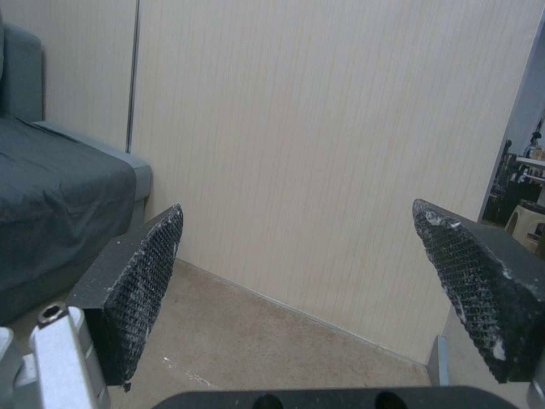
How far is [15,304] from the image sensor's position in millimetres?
703

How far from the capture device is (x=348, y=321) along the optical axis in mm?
1054

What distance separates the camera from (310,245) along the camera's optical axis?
1038 millimetres

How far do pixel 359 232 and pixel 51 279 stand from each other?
957mm

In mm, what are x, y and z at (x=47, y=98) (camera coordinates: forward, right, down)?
(1201, -996, -356)

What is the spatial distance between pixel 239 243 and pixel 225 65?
1.666ft

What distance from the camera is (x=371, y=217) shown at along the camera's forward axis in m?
0.969

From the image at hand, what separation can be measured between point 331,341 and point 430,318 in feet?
1.168

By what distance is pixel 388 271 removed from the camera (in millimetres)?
987

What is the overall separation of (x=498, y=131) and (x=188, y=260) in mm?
1155

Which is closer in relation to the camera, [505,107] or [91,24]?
[505,107]

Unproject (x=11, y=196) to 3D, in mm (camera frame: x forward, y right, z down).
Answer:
(635, -610, -17)

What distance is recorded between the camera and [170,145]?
110.8 cm

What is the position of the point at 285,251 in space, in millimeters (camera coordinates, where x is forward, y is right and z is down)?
(1066, 43, 132)

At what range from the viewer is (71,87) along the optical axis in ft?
3.816

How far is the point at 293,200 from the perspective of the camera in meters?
1.026

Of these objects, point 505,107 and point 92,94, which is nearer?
point 505,107

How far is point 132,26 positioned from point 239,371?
101.4 cm

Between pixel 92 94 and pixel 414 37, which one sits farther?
pixel 92 94

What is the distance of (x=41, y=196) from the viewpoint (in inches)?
27.23

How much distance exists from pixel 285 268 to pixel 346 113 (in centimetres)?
48.4
